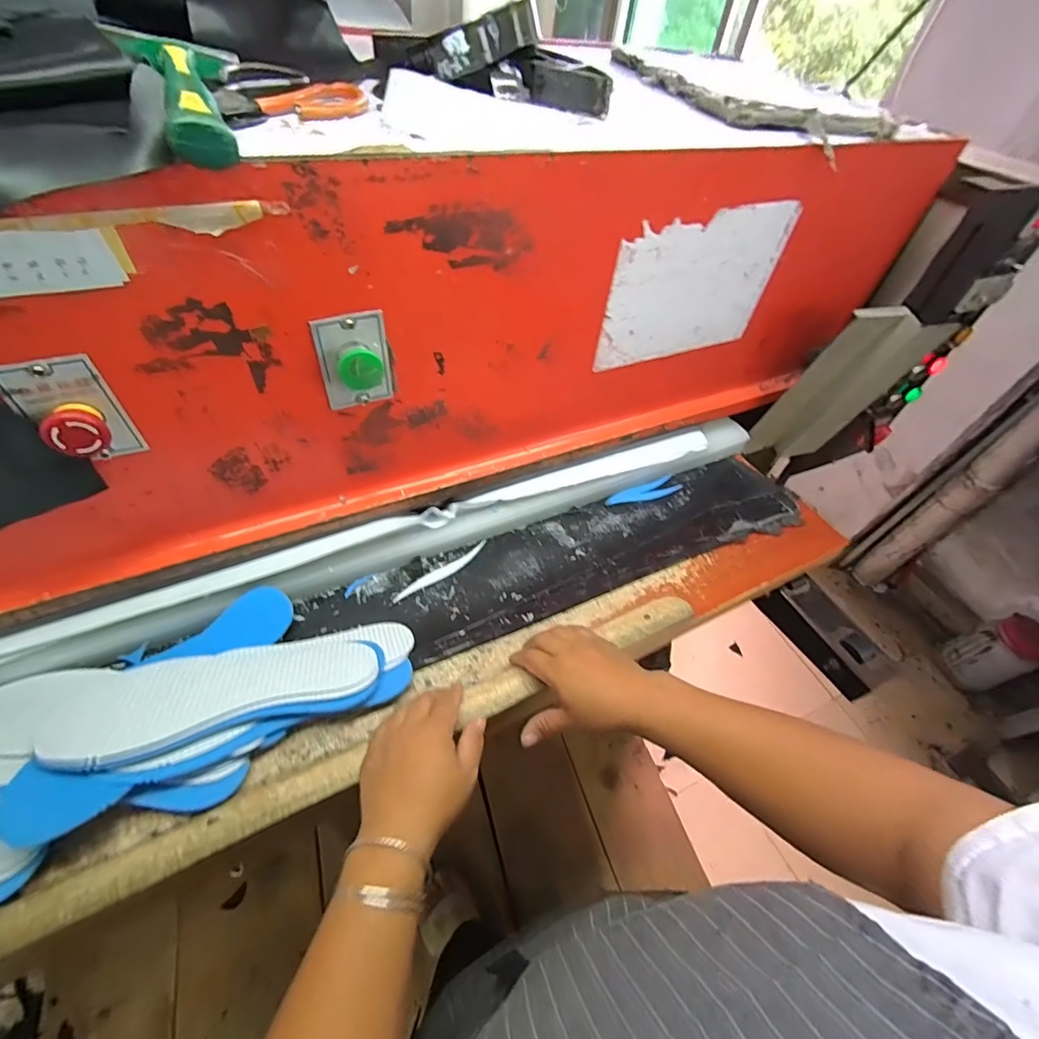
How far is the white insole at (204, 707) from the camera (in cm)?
46.9
